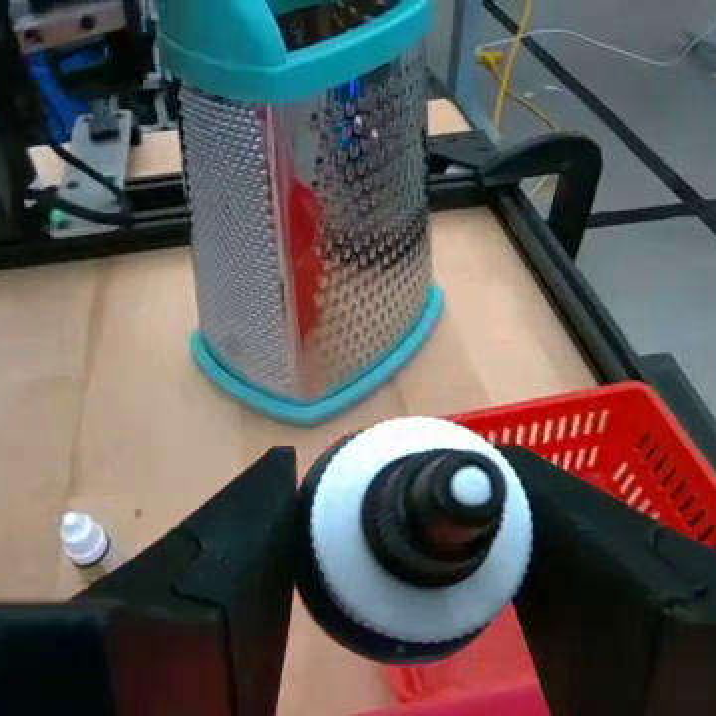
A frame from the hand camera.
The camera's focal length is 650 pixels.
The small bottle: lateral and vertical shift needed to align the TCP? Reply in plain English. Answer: Move 116 mm left and 112 mm down.
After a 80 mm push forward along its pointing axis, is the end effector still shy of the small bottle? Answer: Yes
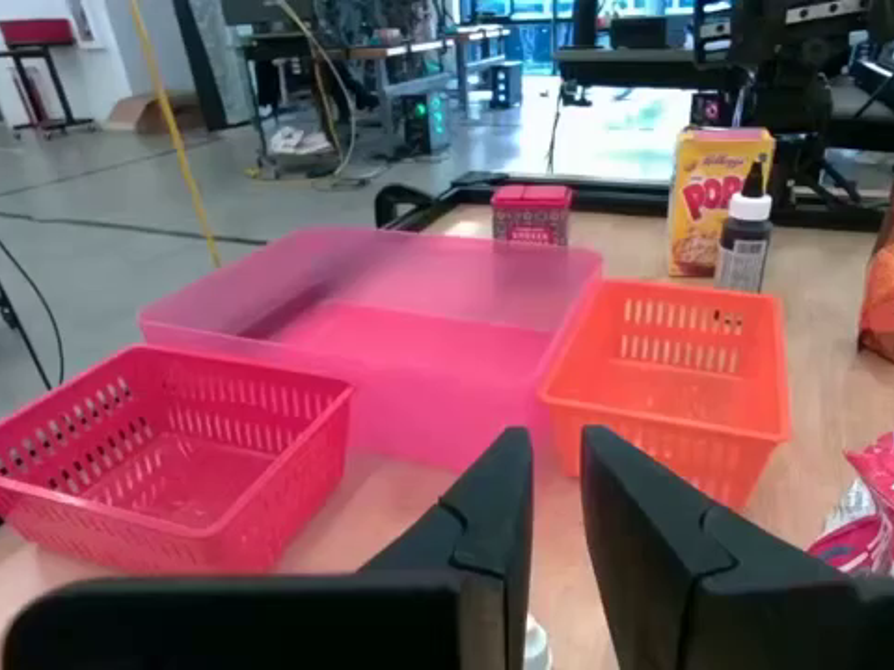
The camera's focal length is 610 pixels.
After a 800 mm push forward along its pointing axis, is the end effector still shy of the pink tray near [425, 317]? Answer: No
